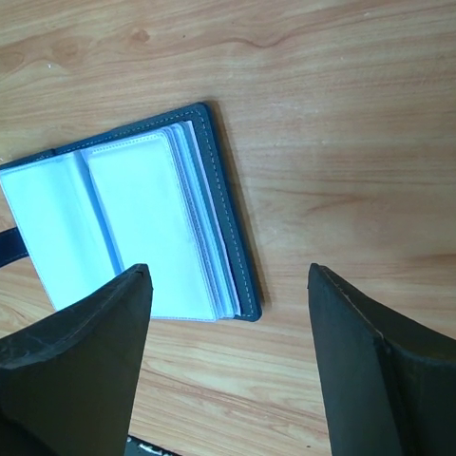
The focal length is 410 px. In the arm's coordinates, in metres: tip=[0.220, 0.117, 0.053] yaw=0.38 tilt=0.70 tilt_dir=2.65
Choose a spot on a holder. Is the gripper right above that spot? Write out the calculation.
Holder: pixel (224, 275)
Spot straight below the gripper: (262, 235)
Error right in the image ≈ -0.014 m
Error up in the image ≈ -0.020 m
Image right, in the arm's axes = (cos(yaw), sin(yaw)) = (cos(0.38), sin(0.38)) = (0.929, 0.371)
Image up, in the arm's axes = (-sin(yaw), cos(yaw)) = (-0.371, 0.929)
Move = error right × image right + error up × image up = -0.014 × (0.929, 0.371) + (-0.020) × (-0.371, 0.929) = (-0.006, -0.024) m
Goal = tip + move = (0.220, 0.117) + (-0.006, -0.024) = (0.214, 0.093) m
Length of the move = √((-0.006)² + (-0.024)²) = 0.025 m
Lined up (within 0.02 m)? 0.025 ≥ 0.02, so no
